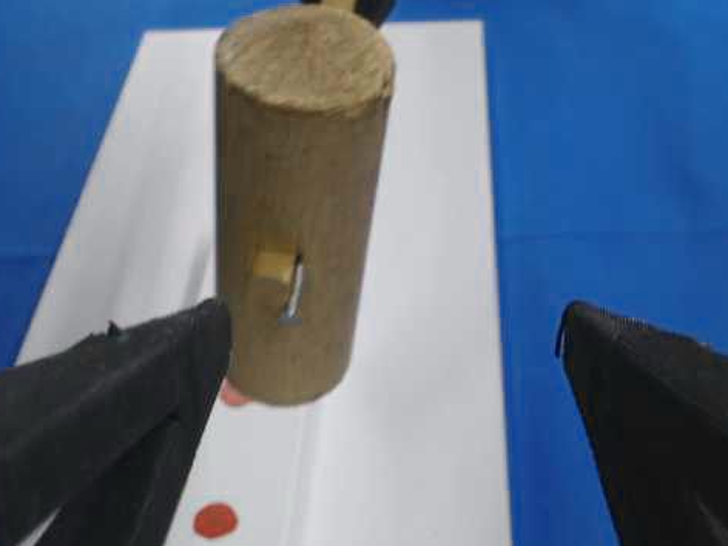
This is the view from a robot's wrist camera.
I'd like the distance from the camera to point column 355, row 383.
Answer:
about 44.6 cm
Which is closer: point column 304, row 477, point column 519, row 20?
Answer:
point column 304, row 477
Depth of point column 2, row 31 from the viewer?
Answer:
about 71.1 cm
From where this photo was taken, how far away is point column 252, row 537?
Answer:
about 37.2 cm
